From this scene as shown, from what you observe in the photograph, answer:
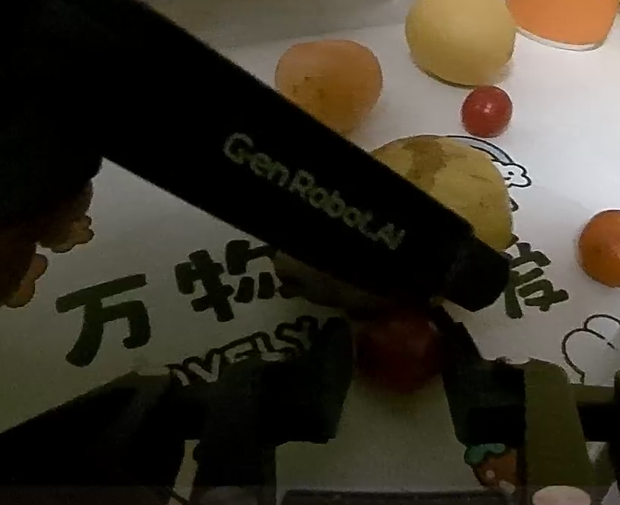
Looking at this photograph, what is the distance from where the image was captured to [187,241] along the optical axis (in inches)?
8.26

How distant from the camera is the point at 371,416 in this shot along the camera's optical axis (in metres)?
0.161

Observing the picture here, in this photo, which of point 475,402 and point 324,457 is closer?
point 475,402

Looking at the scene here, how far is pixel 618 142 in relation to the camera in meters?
0.262

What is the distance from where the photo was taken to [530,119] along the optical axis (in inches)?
10.79

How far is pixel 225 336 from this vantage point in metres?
0.181

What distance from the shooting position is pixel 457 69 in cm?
27.4

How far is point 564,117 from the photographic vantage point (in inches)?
10.89

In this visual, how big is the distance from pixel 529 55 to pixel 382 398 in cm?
26.0

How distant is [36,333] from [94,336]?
0.022m

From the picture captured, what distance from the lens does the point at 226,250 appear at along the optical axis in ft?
0.678

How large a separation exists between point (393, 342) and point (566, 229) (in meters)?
0.107

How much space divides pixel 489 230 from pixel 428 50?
15.4 centimetres

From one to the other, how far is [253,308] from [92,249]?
0.225 ft

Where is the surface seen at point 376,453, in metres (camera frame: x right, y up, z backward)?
(0.017, -0.057, -0.153)

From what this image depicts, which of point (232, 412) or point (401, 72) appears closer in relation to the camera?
point (232, 412)

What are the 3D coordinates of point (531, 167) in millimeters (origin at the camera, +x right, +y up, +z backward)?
(101, 38, -246)

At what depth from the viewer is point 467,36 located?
0.260 meters

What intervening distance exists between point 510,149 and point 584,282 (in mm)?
85

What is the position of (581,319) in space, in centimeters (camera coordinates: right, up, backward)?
(9.5, -2.5, -18.4)

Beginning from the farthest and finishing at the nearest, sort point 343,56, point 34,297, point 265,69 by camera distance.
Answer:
point 265,69 → point 343,56 → point 34,297

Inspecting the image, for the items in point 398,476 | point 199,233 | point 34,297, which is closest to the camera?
point 398,476

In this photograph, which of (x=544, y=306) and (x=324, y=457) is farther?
(x=544, y=306)
